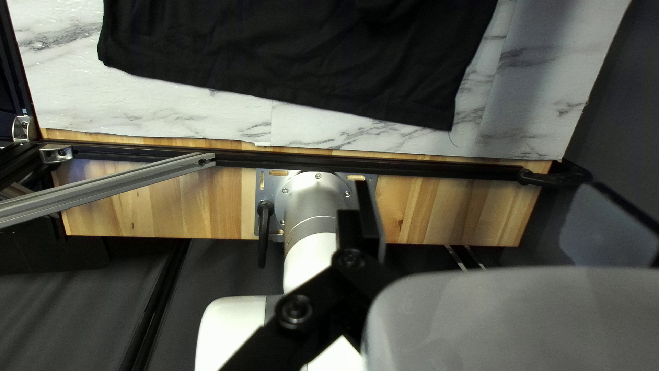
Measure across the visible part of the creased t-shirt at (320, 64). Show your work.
True size ≈ 46.9 cm
Endpoints: (105, 64), (467, 64)
Size in pixels = 467 − 105 = 362 px
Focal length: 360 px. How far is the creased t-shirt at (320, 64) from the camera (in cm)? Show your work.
Depth = focal length × true size / size in pixels = 360 × 46.9 / 362 = 46.6 cm
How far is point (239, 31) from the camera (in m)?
0.45
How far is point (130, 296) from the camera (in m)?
0.90
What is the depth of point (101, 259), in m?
0.81
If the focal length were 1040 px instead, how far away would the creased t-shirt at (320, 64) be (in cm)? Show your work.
Depth = focal length × true size / size in pixels = 1040 × 46.9 / 362 = 134.7 cm
